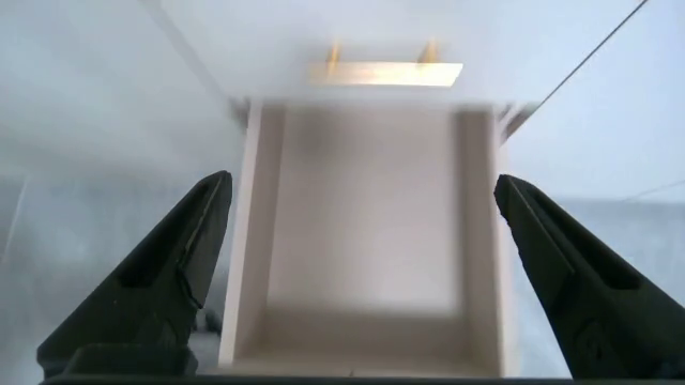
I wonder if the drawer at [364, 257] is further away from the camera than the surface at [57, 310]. no
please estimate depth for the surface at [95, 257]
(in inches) 38.4 in
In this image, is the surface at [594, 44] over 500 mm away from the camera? no
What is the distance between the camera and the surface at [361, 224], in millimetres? 606 mm
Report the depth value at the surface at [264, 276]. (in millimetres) 563 mm
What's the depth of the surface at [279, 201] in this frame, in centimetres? 61.0 cm
